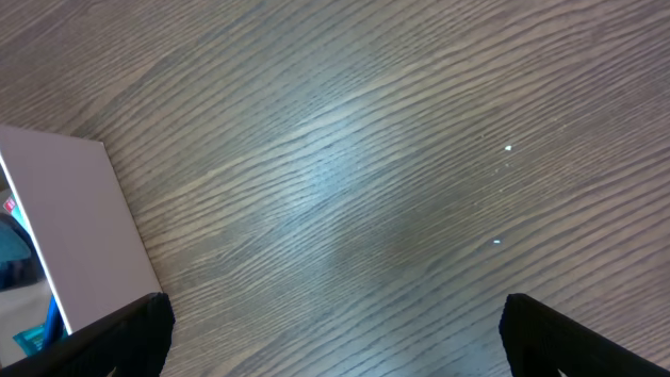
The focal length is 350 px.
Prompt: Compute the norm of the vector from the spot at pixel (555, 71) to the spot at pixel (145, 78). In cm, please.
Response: 37.6cm

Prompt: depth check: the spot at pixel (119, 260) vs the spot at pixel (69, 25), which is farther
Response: the spot at pixel (69, 25)

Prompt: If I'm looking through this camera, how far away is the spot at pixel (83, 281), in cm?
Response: 24.5cm

